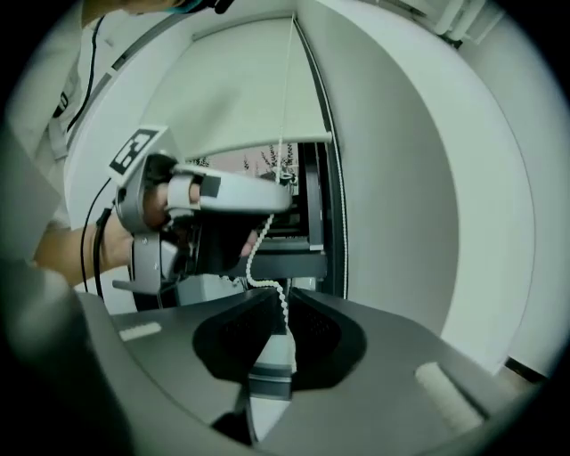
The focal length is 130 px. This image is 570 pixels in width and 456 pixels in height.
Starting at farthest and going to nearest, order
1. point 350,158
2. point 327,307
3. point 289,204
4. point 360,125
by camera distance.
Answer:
1. point 350,158
2. point 360,125
3. point 289,204
4. point 327,307

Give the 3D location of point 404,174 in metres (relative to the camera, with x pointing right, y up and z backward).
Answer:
(0.121, 0.052, -0.106)

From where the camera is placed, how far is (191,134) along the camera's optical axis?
280mm

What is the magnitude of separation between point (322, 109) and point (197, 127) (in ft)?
1.119

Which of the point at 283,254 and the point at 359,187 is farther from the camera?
the point at 283,254

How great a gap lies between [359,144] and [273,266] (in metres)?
0.323

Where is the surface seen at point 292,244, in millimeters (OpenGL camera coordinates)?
(15, -47, -327)

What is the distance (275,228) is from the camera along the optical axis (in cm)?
69.2

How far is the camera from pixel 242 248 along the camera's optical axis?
0.434ft

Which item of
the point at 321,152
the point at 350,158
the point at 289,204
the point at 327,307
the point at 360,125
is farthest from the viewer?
the point at 321,152

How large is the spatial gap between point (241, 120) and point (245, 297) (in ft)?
1.184

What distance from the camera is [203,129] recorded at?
10.89 inches

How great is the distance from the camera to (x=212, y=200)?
0.091 metres

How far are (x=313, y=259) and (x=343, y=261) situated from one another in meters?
0.081

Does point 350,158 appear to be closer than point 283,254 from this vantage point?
Yes

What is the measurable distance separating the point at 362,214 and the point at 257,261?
0.266 metres

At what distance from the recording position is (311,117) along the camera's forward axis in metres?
0.261

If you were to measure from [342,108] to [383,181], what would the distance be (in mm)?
211

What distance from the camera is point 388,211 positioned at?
143 millimetres

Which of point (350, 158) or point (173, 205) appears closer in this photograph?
point (173, 205)

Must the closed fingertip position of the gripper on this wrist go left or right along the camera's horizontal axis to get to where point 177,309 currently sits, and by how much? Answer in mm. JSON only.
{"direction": "left", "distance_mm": 51}

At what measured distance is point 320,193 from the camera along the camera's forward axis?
0.326 m

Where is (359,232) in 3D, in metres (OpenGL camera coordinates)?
(0.133, -0.012, -0.229)

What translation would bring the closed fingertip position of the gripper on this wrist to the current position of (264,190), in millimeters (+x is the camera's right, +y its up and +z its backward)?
(-11, 82, 0)

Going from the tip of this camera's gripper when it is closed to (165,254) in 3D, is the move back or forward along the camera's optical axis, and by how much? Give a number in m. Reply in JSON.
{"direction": "back", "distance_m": 0.022}

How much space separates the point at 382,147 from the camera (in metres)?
0.135

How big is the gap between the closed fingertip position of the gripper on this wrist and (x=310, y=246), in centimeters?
22.2
